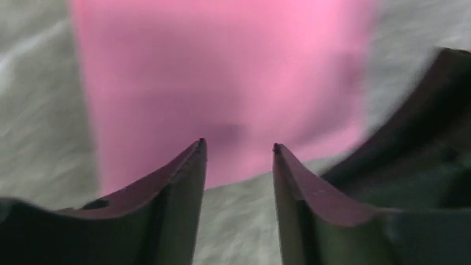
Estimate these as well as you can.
the pink fabric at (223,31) from gripper fingertips - 105 millimeters
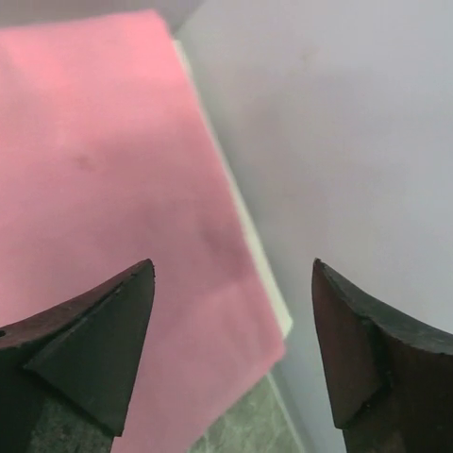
the pink cloth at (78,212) from gripper fingertips - 84 millimeters
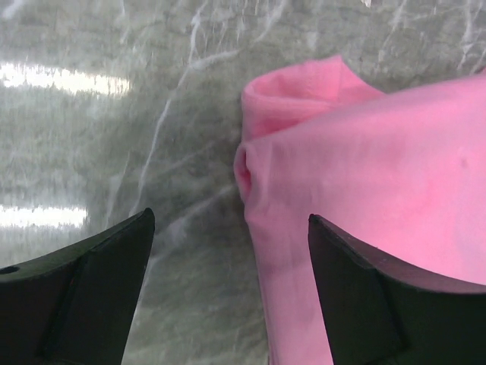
the pink cloth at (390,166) from gripper fingertips - 106 millimeters
